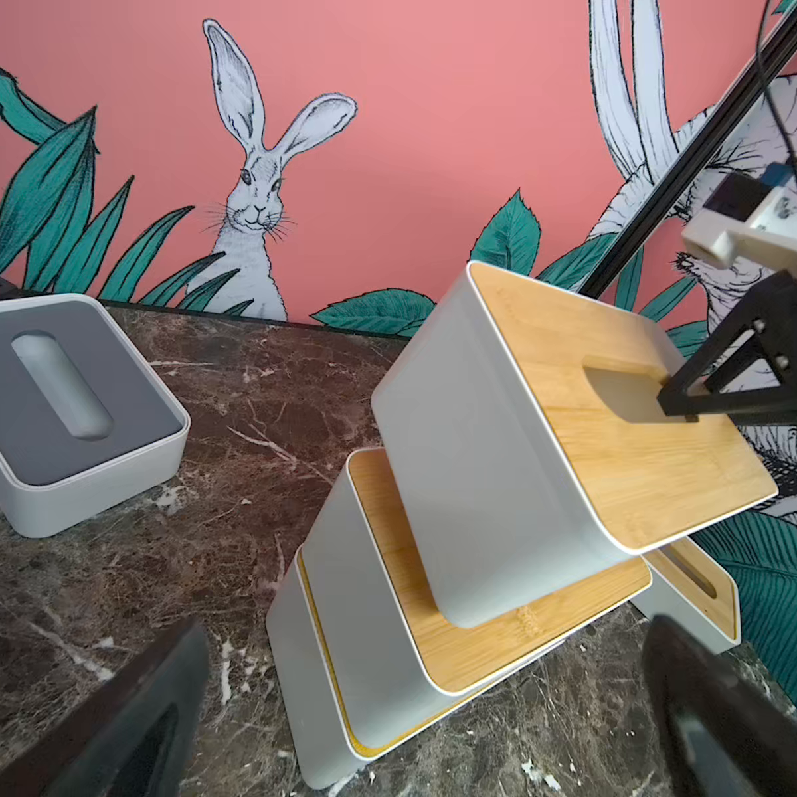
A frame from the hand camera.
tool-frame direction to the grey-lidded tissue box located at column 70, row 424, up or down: Down.
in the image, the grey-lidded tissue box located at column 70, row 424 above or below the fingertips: Above.
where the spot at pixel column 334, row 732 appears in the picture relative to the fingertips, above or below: Below.
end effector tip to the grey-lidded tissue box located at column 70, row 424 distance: 36.6 cm.
